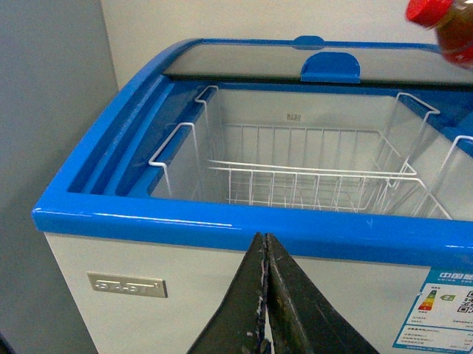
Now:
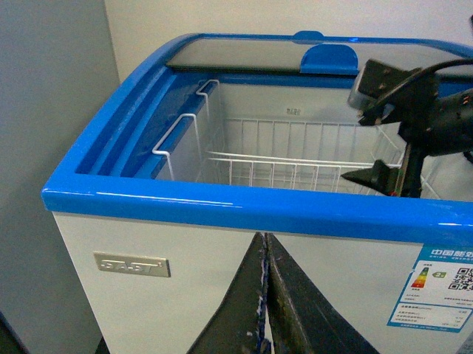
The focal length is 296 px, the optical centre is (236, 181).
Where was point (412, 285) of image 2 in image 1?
[419, 308]
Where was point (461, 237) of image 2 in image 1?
[472, 261]
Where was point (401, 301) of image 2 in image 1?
[407, 323]
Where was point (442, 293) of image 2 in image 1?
[450, 316]
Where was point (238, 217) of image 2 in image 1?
[237, 239]
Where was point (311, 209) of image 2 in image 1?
[314, 232]
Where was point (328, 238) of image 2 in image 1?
[331, 260]
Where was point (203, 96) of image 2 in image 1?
[202, 104]
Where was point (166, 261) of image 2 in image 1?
[163, 282]
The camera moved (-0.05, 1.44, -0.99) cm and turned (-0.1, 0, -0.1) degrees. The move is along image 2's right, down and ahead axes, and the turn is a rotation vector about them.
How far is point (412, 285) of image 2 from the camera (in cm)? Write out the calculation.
In image 1: (419, 308)
Lens distortion: small
Without the rotation = (419, 308) rotated by (0.1, 0, 0.1) degrees = (419, 308)
Shift in y = 308 - 285 = 23 px
Pixels from centre = 308 - 181 = 127 px
Depth = (focal length * move down - pixels from centre * move ahead) / shift = (296 * 1.44 - 127 * (-0.99)) / 23 = (426.24 - (-125.73)) / 23 = 551.97 / 23 = 24.0 cm
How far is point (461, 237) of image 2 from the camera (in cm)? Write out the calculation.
In image 1: (472, 261)
Lens distortion: small
Without the rotation = (472, 261) rotated by (0.1, 0, 0.1) degrees = (472, 261)
Shift in y = 261 - 237 = 24 px
Pixels from centre = 261 - 181 = 80 px
Depth = (focal length * move down - pixels from centre * move ahead) / shift = (296 * 1.44 - 80 * (-0.99)) / 24 = (426.24 - (-79.2)) / 24 = 505.44 / 24 = 21.1 cm
